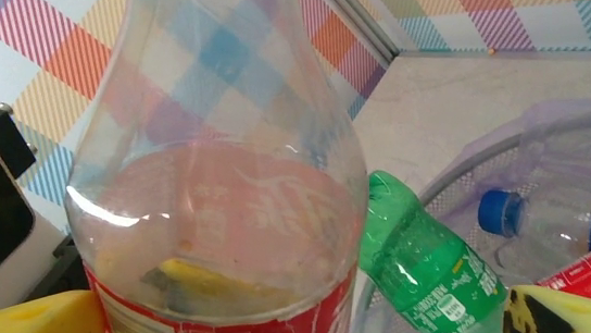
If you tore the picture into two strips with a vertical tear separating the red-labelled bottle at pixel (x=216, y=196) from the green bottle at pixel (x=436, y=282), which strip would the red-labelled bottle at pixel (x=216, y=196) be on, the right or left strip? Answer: left
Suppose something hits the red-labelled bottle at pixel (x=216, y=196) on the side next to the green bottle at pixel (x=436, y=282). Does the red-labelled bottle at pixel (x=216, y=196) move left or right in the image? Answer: left
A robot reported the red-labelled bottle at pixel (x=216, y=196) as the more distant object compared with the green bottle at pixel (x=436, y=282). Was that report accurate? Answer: no
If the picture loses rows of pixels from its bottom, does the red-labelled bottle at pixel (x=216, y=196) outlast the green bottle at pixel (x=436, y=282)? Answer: yes
